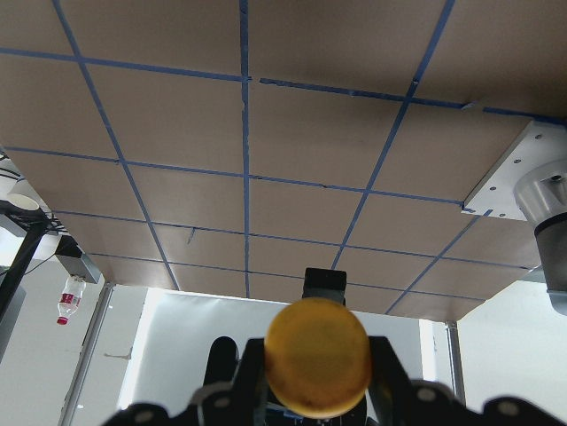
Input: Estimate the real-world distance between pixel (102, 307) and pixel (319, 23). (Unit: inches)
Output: 45.4 inches
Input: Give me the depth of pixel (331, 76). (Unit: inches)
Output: 22.8 inches
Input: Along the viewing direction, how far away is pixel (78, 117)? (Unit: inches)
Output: 27.2 inches
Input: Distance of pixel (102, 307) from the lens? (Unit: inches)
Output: 51.8 inches
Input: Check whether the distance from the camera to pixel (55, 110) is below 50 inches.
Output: Yes
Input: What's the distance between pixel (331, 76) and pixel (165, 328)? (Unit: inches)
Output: 82.2 inches
